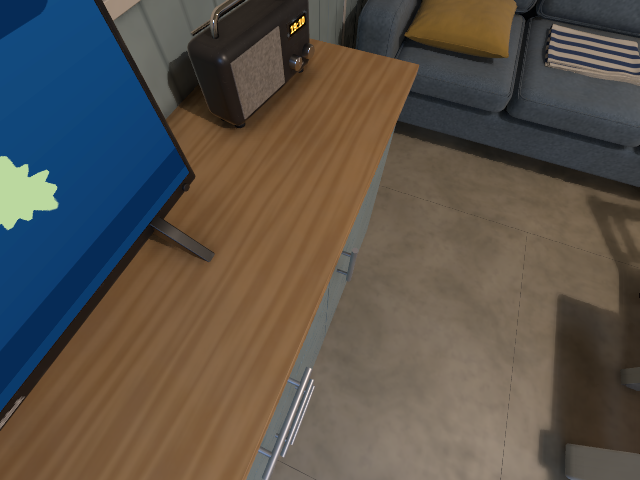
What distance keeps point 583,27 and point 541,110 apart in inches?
24.80

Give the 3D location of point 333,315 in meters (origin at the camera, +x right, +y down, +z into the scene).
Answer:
(0.051, 0.287, 1.180)

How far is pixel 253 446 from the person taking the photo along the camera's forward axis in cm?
36.6

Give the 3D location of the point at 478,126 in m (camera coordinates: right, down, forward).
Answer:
(0.722, -0.517, 1.412)

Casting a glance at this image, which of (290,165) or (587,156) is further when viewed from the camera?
(587,156)

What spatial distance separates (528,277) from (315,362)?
958 millimetres

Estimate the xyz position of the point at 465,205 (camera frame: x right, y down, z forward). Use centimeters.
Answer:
(69.6, -16.5, 148.2)

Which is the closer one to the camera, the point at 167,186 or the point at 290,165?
the point at 167,186

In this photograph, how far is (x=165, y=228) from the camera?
44.4cm

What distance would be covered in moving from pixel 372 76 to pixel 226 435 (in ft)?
2.371

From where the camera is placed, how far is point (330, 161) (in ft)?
1.895

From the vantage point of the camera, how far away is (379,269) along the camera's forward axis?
1323 mm

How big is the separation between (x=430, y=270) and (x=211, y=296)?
1.074 m

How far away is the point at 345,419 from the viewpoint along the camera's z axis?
106.0 centimetres

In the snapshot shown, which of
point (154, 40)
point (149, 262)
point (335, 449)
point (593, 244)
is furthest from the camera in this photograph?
point (593, 244)

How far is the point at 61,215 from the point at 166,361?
0.716 feet

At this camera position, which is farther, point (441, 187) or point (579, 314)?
point (441, 187)

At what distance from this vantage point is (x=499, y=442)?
102.9 cm

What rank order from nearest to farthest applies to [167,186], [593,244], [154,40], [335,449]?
1. [167,186]
2. [154,40]
3. [335,449]
4. [593,244]

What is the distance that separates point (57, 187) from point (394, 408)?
3.697ft

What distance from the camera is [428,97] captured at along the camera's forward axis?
1404 millimetres

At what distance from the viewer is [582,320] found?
4.011 feet

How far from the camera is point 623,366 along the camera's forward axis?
1.142 m
